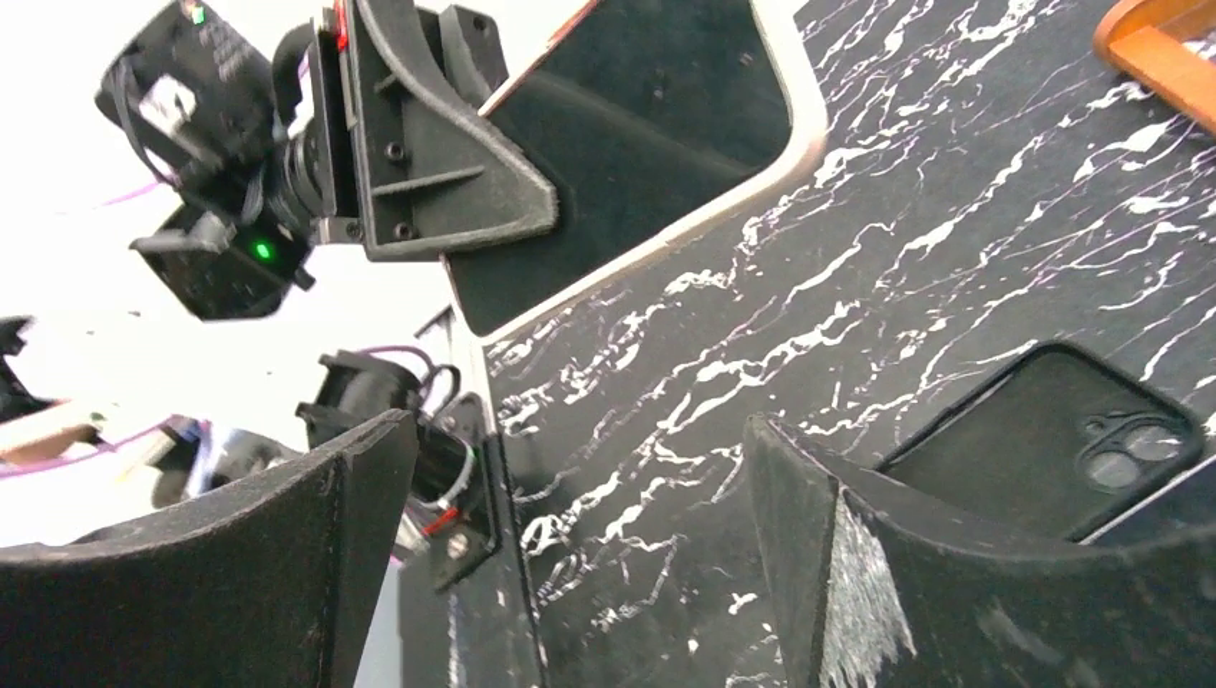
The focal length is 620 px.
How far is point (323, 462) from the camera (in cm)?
10.4
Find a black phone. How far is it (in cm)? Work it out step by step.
Position in the image: (1061, 443)
Opposite edges: (989, 378), (1098, 528)
Span in pixels = sqrt((1098 - 989)**2 + (528 - 378)**2) = 185 px
Physical span ~ 7.9 cm
Distance from the camera = focal length * physical span / span in pixels = 620 * 7.9 / 185 = 26.5 cm
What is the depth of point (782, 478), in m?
0.118
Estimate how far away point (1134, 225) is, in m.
0.302
